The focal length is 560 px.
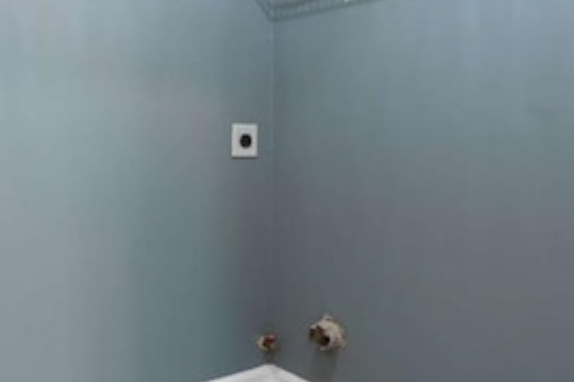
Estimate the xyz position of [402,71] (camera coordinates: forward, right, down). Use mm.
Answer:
(1814, 345, -384)

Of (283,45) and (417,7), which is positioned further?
(283,45)

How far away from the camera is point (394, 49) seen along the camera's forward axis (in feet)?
6.00

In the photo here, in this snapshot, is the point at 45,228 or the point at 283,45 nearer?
the point at 45,228

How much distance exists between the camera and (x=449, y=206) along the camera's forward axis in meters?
1.76

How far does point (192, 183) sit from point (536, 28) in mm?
1157

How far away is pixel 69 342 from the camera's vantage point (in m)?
1.76

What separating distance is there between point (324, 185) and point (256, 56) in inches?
22.6

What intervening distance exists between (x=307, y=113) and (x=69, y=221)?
0.95 metres

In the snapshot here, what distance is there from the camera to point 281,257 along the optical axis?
2.27m

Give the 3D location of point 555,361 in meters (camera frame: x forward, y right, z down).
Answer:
(1.61, 0.64, 0.41)

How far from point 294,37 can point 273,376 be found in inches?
52.6

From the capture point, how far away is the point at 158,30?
186 centimetres

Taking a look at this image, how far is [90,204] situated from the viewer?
176cm

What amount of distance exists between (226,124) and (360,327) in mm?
846

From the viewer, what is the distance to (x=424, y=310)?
1.84m

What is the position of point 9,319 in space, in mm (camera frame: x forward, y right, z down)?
(1623, -846, 391)

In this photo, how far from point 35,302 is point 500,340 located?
1335 millimetres

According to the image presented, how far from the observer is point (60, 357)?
175 cm

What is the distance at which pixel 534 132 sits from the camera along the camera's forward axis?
5.18ft

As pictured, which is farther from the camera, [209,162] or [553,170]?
[209,162]
